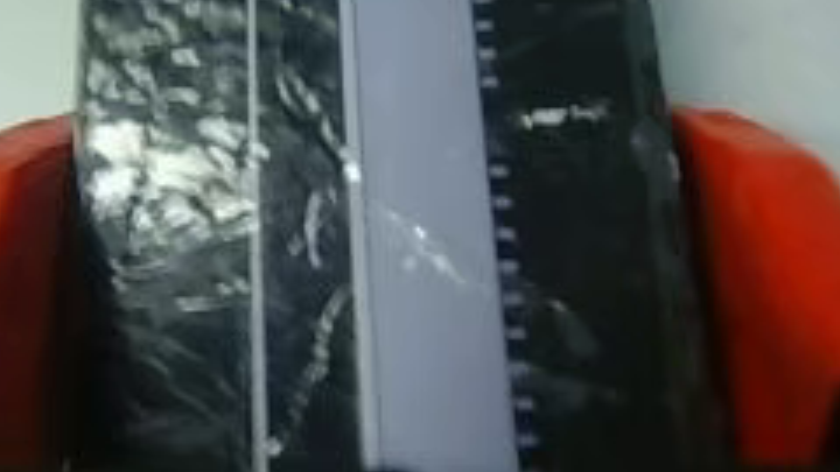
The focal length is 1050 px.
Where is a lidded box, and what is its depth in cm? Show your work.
Pixel: (369, 204)
Edge pixels: (82, 135), (666, 110)
Span in pixels = √((666 − 82)² + (135 − 110)²) = 585 px
Real span ≈ 5.9 cm
Distance = focal length × real span ÷ span in pixels = 1050 × 5.9 ÷ 585 = 10.6 cm
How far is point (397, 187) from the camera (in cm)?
10.3
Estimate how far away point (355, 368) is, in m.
0.097
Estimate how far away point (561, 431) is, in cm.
9.5
